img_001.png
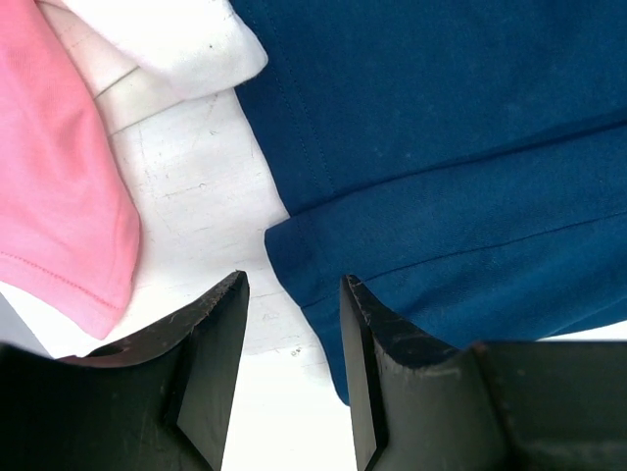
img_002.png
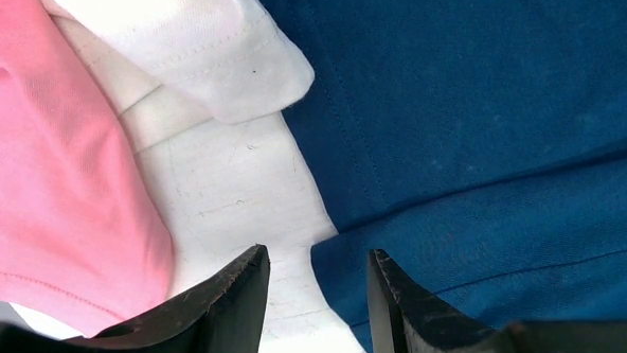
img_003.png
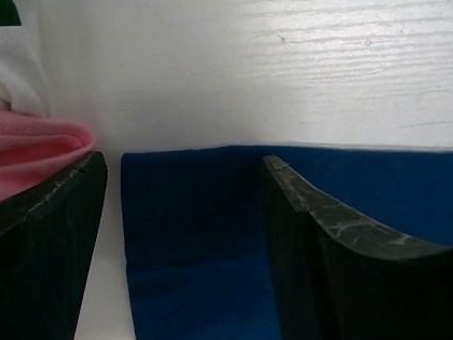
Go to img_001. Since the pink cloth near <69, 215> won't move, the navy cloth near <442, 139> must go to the left in the image to meet it.
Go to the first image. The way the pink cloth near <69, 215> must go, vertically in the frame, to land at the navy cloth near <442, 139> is up.
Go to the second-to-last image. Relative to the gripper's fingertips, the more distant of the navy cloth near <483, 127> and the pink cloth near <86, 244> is the pink cloth.
